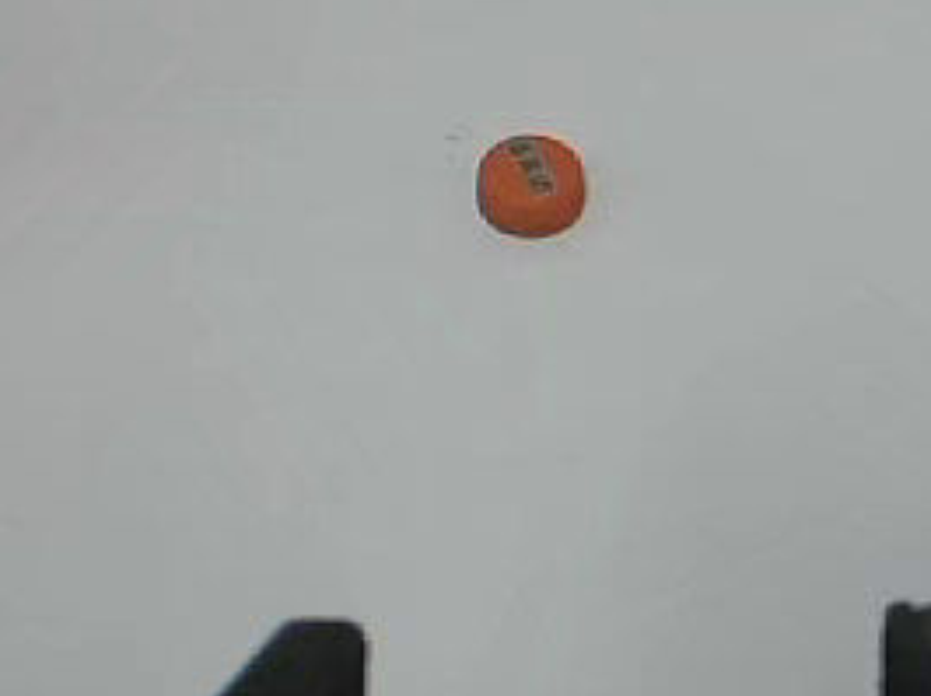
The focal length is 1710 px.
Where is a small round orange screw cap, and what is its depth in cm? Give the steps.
Location: (526, 176)
Edges: (481, 187), (586, 187)
Apparent size = 586 − 481 = 105 px
Actual size ≈ 2.8 cm
Depth = focal length × actual size ÷ apparent size = 1710 × 2.8 ÷ 105 = 45.6 cm
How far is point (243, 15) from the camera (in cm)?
51.4
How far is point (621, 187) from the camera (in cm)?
47.7
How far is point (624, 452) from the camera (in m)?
0.423
